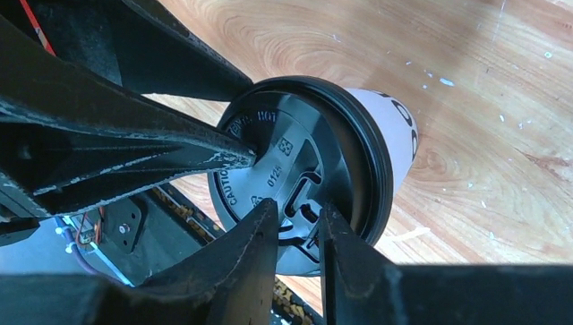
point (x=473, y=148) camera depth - 0.227 m
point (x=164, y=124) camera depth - 0.128 m
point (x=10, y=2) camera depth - 0.123 m
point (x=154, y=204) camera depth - 0.403 m
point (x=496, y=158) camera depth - 0.221 m
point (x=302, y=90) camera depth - 0.154 m
